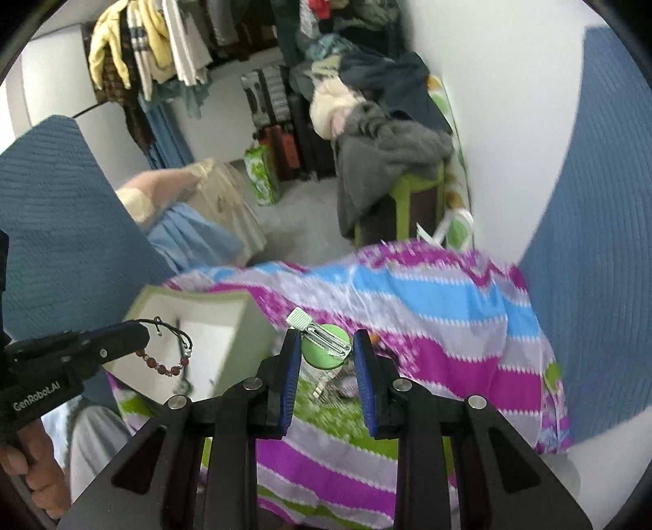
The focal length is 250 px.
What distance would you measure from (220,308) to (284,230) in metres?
0.99

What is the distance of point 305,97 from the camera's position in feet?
3.85

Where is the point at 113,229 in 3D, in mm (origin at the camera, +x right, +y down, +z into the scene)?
(-397, -81, 343)

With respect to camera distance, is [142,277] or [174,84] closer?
[142,277]

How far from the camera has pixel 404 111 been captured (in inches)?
25.18

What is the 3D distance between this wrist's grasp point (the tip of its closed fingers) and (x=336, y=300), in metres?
0.27

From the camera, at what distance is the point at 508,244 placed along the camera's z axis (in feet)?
1.63

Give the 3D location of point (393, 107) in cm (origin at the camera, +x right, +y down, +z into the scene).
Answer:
(22.3, -52.4, 65.1)

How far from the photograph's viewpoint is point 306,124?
1.29m

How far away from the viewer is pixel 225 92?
5.278ft

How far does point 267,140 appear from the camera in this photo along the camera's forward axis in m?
1.44

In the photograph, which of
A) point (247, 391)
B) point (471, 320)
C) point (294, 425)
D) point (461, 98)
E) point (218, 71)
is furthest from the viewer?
point (218, 71)

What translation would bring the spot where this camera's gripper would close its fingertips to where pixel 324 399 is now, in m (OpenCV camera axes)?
(0.001, 0.130, 0.169)

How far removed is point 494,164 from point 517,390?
0.56m

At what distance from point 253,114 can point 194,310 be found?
141.7 centimetres

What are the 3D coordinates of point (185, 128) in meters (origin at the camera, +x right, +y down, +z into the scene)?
(-1.326, -1.383, 1.845)

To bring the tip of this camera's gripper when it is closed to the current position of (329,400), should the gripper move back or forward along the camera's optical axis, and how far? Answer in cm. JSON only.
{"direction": "forward", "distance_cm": 16.8}

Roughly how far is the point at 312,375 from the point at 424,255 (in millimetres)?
279

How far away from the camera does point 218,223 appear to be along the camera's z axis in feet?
2.44

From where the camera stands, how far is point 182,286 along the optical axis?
43.1cm

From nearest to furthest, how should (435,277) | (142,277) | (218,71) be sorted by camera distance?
(435,277) < (142,277) < (218,71)

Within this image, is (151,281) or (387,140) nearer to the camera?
(151,281)

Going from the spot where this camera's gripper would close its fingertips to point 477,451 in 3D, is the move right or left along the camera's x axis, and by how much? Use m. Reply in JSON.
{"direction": "right", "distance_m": 0.040}

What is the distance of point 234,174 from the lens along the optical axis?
0.84m

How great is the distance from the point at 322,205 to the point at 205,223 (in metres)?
0.88

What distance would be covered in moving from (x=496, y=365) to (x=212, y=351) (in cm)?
42.6

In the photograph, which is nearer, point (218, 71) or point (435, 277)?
point (435, 277)
